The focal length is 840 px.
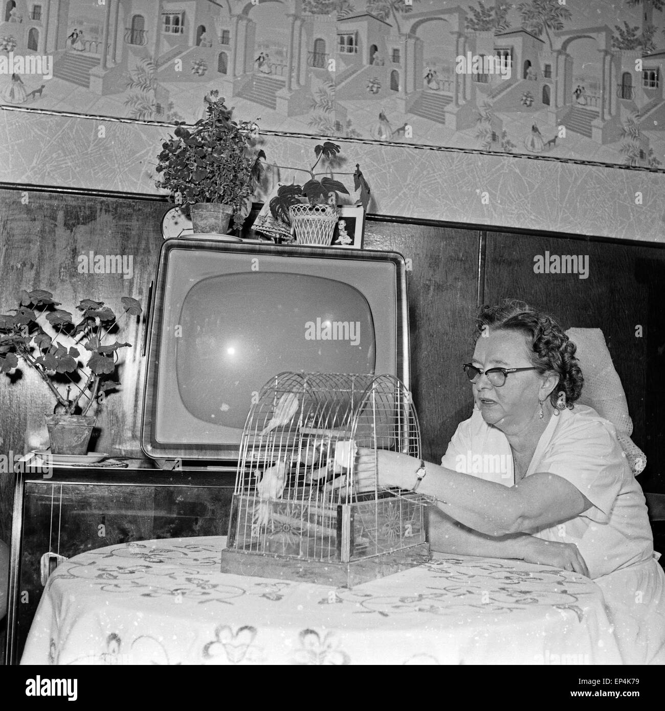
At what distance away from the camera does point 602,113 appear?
11.0ft

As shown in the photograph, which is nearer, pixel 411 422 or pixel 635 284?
pixel 411 422

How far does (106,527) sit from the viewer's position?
220cm

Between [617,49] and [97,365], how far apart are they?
7.82 ft

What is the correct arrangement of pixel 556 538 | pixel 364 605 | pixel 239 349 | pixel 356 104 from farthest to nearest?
pixel 356 104 → pixel 239 349 → pixel 556 538 → pixel 364 605

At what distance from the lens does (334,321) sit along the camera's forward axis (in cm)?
251

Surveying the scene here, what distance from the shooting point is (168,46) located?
3.00 metres

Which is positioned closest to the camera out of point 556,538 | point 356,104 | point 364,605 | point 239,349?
point 364,605

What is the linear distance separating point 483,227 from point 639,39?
3.48 feet

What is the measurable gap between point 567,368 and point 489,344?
0.21 m

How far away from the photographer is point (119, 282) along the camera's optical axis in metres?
2.89

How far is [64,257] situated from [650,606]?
209cm

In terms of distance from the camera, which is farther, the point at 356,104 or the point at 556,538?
the point at 356,104

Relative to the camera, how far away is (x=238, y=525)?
159cm

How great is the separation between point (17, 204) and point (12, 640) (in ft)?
4.75

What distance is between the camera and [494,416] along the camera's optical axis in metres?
2.11

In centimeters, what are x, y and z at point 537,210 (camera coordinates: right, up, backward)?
(80, 56, -326)

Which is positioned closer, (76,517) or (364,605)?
(364,605)

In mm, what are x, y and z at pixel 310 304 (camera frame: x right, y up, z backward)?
(-65, 152, -2508)

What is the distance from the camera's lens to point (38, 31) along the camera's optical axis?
2922 millimetres

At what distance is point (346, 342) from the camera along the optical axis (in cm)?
250

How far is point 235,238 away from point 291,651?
59.5 inches

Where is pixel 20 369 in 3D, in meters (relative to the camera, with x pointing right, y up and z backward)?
(-1.05, -0.05, -2.82)
